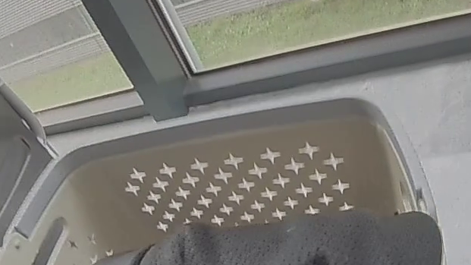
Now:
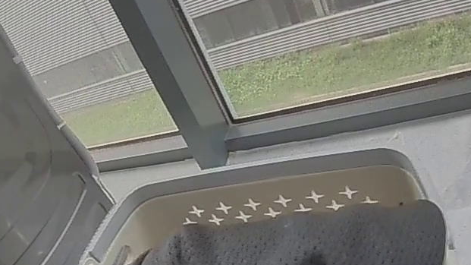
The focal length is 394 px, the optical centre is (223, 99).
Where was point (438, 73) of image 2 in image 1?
[411, 20]
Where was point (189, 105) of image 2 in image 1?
[144, 60]
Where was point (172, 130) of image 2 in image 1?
[127, 87]
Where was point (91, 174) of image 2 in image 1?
[36, 137]
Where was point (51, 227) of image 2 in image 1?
out of view
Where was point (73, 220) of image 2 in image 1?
[16, 190]
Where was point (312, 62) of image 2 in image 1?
[275, 9]
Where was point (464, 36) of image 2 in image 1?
out of view
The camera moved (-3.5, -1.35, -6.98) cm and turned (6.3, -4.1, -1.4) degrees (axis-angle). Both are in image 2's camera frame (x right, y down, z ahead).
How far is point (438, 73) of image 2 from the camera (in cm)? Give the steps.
Match in image 1: (411, 20)
Lens distortion: too large to triangulate
Estimated depth ≈ 93.3 cm
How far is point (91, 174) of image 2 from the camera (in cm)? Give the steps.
Match in image 1: (36, 137)
Lens distortion: too large to triangulate
Estimated depth ≈ 80.3 cm
